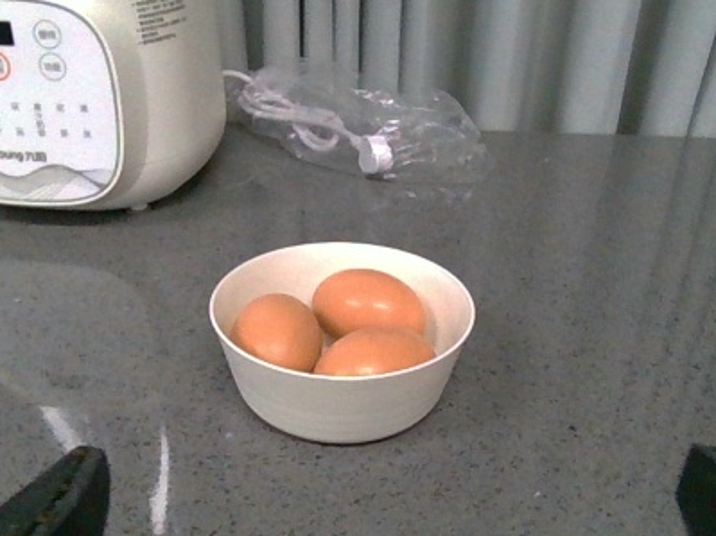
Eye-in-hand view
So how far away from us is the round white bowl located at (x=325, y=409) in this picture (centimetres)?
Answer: 28.8 cm
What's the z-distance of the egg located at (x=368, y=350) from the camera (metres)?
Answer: 0.294 m
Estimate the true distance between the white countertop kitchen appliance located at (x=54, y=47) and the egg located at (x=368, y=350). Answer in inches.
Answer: 11.2 in
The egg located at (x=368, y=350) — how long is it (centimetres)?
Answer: 4.7 cm
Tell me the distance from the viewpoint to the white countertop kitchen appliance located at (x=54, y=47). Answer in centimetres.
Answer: 42.8 cm
